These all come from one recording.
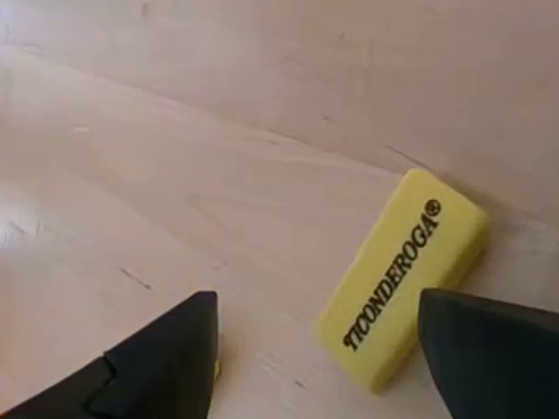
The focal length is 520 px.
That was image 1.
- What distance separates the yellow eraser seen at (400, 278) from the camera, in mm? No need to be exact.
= 118
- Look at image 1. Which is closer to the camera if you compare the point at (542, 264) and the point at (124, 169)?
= point at (542, 264)
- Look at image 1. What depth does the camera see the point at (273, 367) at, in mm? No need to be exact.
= 157
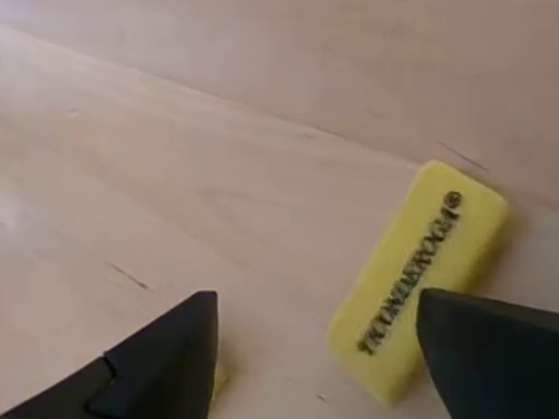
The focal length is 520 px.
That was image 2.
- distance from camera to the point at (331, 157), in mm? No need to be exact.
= 139
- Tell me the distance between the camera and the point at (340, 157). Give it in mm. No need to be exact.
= 138
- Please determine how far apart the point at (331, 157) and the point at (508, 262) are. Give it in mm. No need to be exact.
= 52
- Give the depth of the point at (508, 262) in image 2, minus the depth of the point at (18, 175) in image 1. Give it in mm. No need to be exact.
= -176
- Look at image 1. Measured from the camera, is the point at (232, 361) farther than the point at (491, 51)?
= Yes
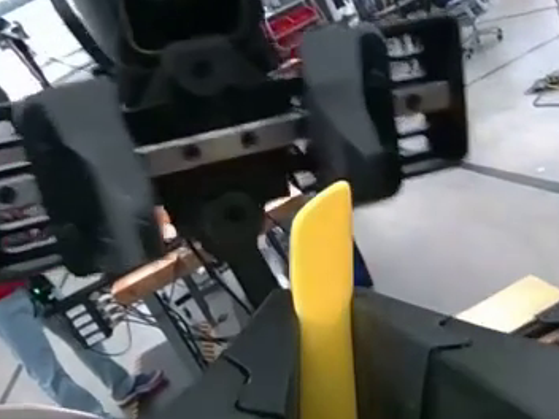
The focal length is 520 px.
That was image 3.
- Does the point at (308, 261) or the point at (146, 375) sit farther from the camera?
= point at (146, 375)
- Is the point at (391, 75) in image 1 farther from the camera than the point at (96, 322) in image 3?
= No
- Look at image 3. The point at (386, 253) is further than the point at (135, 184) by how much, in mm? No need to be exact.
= 2847
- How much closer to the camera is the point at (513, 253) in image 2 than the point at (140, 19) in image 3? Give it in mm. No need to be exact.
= 69
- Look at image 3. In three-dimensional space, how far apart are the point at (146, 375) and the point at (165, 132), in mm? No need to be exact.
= 2799
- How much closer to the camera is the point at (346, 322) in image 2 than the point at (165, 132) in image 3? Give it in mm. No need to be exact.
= 45
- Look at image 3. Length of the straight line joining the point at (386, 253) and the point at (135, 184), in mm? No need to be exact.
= 2935
